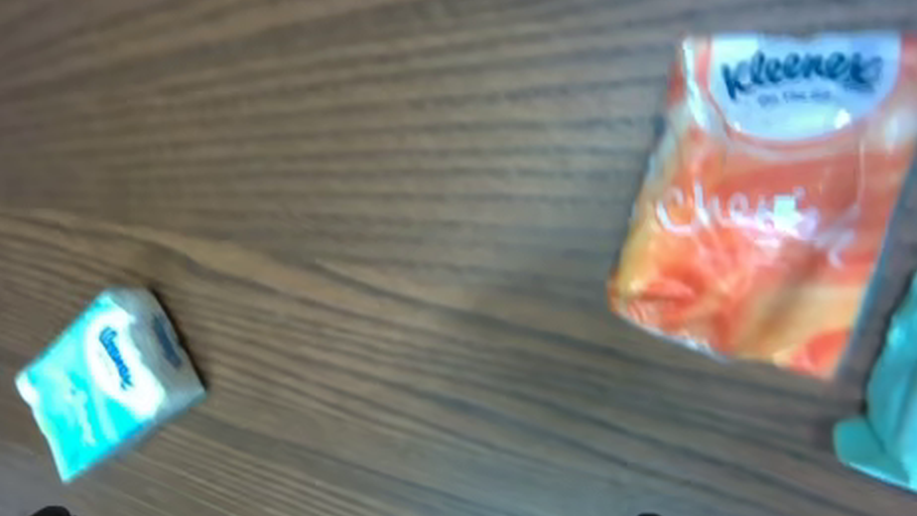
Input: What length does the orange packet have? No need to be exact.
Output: 7 centimetres
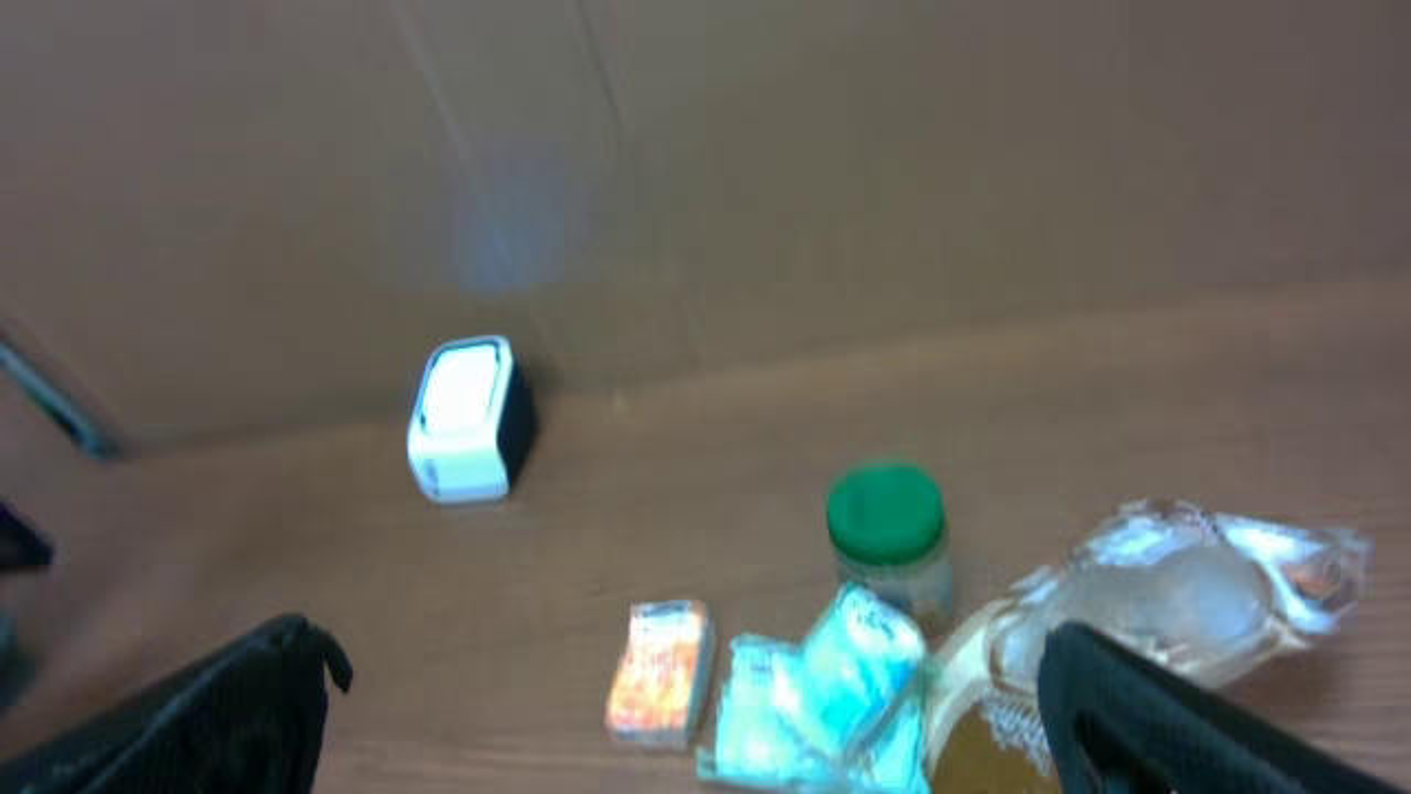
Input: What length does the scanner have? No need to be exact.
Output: 16 centimetres
